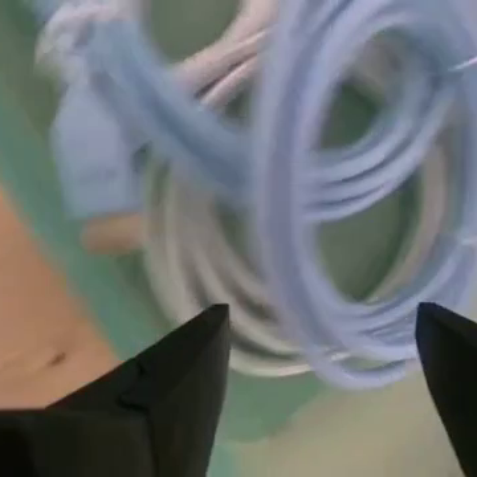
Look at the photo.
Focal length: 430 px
Distance from the end of the fingers to the teal bin at (302, 429), please. Tell me briefly.
=> Around 11.2 cm to the teal bin at (302, 429).
